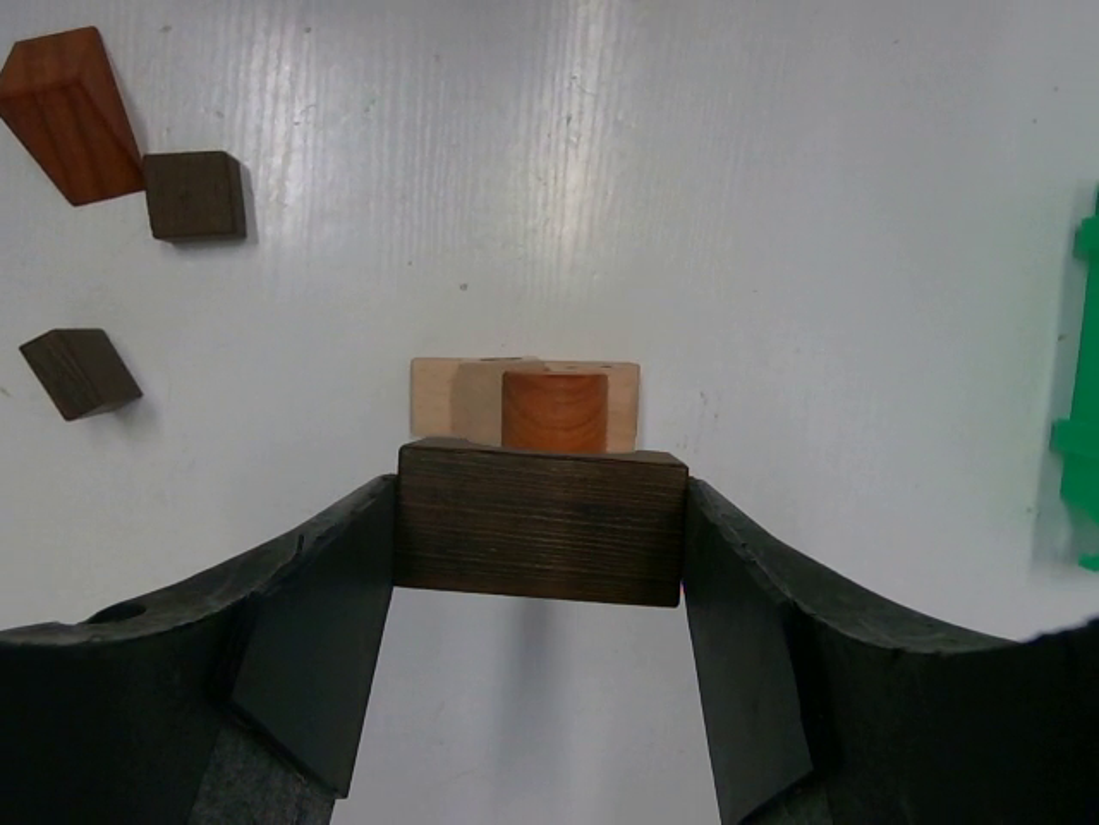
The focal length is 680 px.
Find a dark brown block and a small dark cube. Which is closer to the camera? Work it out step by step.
Dark brown block: at (493, 519), depth ≈ 13.6 cm
Small dark cube: at (193, 188), depth ≈ 24.1 cm
Depths: 13.6 < 24.1
Closer to the camera: dark brown block
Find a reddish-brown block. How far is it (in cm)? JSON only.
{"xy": [62, 107], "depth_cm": 22.4}
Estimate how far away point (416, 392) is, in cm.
25.9
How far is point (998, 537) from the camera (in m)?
0.313
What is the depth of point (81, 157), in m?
0.236
